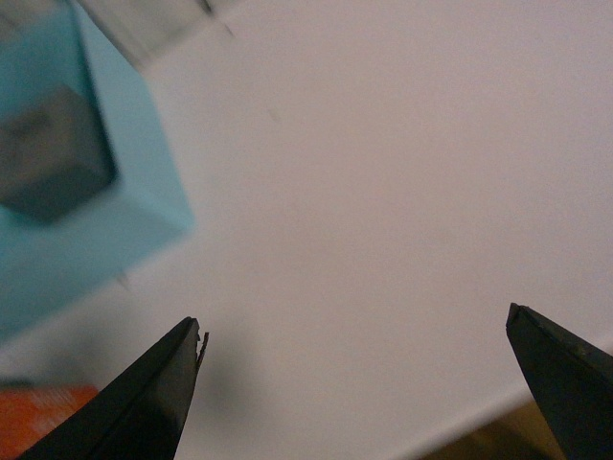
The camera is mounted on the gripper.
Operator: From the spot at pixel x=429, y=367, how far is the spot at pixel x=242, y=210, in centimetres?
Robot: The distance is about 21.4 centimetres.
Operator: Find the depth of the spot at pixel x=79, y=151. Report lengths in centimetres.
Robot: 33.1 centimetres or so.
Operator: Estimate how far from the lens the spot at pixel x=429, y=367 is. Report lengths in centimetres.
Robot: 26.9 centimetres or so.
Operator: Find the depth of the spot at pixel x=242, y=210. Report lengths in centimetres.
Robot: Its depth is about 36.8 centimetres.
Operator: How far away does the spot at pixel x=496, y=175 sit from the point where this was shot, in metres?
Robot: Close to 0.300 metres.
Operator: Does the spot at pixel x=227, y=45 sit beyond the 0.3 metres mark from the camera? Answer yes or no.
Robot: Yes.
